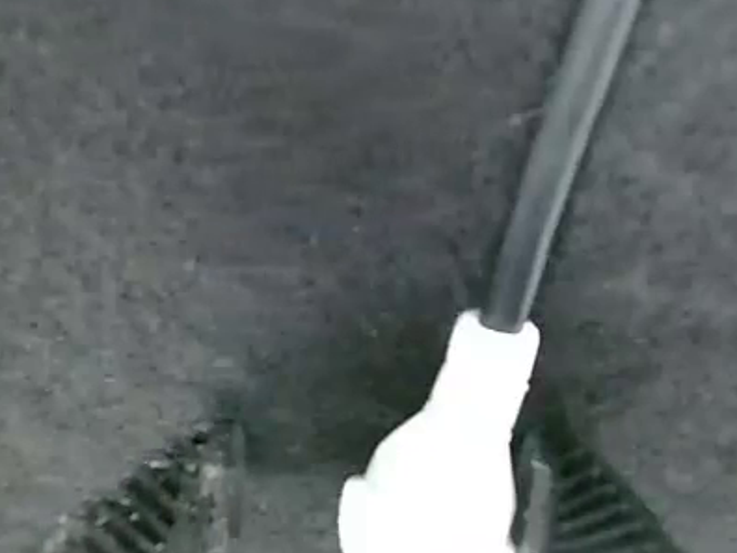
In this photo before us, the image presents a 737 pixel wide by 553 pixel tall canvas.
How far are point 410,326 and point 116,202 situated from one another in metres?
0.036

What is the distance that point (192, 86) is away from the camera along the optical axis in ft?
0.269

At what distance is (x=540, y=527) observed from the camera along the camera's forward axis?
9.9cm

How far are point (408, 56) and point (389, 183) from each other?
0.044ft

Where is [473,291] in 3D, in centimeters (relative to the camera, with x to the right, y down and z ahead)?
(1.2, 0.2, 9.6)

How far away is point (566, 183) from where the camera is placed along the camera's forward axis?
0.279 ft

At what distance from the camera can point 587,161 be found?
85 mm

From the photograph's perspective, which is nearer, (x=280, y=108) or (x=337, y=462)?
(x=280, y=108)

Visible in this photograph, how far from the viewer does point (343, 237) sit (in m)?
0.092

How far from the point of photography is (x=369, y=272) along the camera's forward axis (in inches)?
3.72

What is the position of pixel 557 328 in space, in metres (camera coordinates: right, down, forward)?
(0.022, 0.006, 0.098)

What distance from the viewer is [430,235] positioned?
0.091 metres

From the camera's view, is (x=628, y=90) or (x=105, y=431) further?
(x=105, y=431)

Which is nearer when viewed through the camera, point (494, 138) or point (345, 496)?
point (494, 138)

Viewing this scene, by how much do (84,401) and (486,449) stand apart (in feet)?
0.173

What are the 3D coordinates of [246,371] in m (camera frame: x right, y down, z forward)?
(-0.015, 0.012, 0.104)

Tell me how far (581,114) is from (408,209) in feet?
0.064

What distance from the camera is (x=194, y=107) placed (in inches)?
3.28

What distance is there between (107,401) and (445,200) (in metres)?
0.053

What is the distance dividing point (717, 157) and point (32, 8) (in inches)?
2.60

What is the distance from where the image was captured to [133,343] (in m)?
0.102
